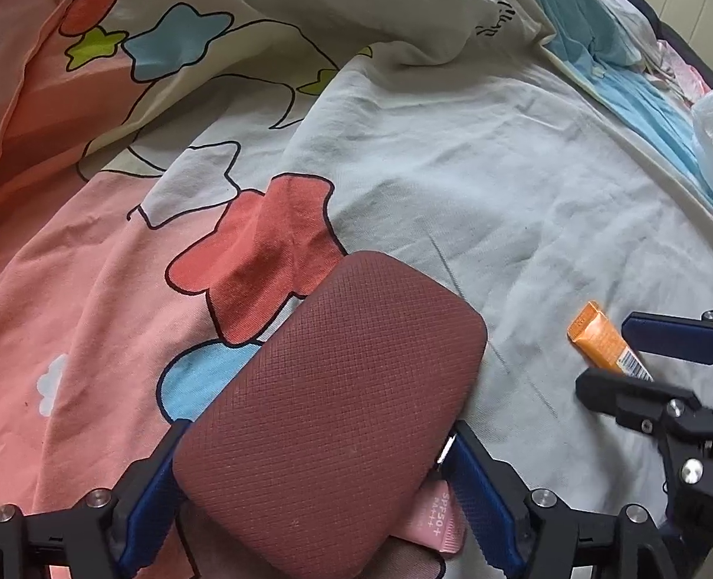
[request] How far off is pixel (212,552) from whoever took this picture? A rough figure will do.
[reply] 9 centimetres or so.
[request] Could you estimate how far pixel (400,57) is from the camera? A rough figure will do.
[reply] 22 centimetres or so.
[request] I want to know how far pixel (131,533) is from pixel (572,474). A rough figure will do.
[reply] I'd say 14 centimetres.
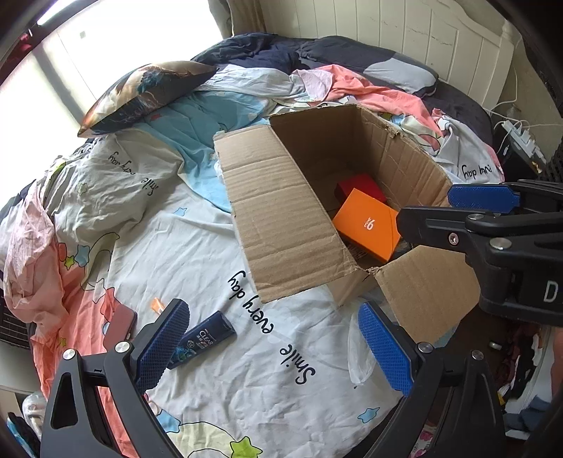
[request] How far off is pixel (156,343) from whoever took this picture? A rough figure will do.
[reply] 8 centimetres or so.
[request] Could you estimate how far pixel (119,394) is from the camera? A rough figure will do.
[reply] 4 centimetres or so.
[request] I want to know how far pixel (217,327) is from pixel (271,259). A rough figure will do.
[reply] I'd say 18 centimetres.
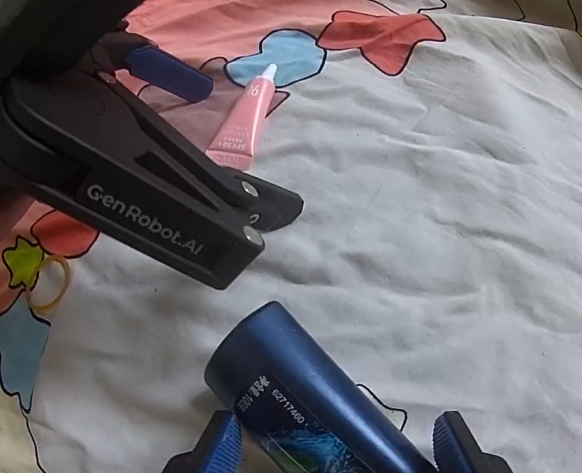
[request] How far off is pixel (44,247) from whoever took this picture? A rough figure will do.
[reply] 19 centimetres or so.
[request] Could you estimate how far pixel (567,376) is from the camera? A rough figure will do.
[reply] 13 centimetres or so.
[request] I want to know how far pixel (254,197) is from pixel (567,376). A rough figure will do.
[reply] I'd say 15 centimetres.
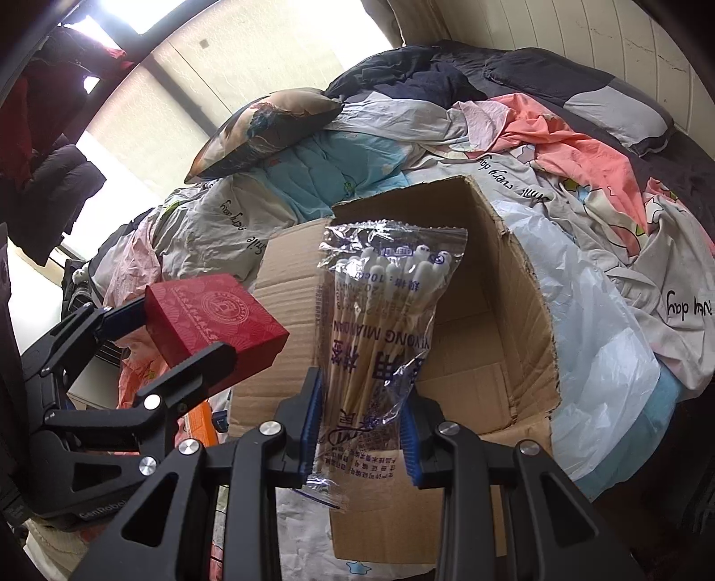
[request] How far off is pixel (462,263) from whoever took this picture? A rough figure will do.
[reply] 37 centimetres or so.
[request] Could you estimate how far pixel (508,258) is from the camera? A rough figure will do.
[reply] 21 centimetres or so.
[request] I want to know how far pixel (462,263) is from pixel (508,258). A rough figure will do.
[reply] I'd say 16 centimetres.
